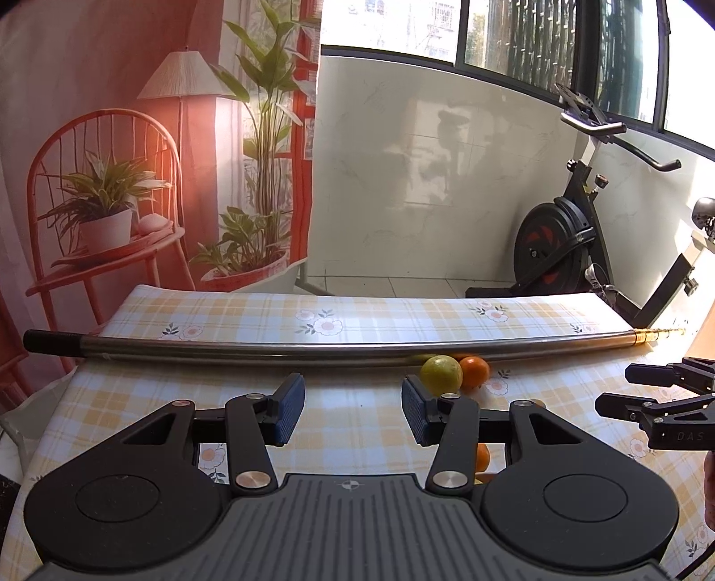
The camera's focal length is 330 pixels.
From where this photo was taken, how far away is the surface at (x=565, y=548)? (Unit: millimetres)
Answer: 35 mm.
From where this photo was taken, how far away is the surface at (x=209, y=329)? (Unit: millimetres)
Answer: 418 mm.
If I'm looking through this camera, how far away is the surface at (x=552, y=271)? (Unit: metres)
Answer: 1.19 m.
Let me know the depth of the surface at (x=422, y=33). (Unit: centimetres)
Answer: 112 cm.
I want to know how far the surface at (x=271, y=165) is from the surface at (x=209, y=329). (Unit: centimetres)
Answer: 72 cm.
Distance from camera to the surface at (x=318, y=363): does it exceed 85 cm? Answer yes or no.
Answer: No.
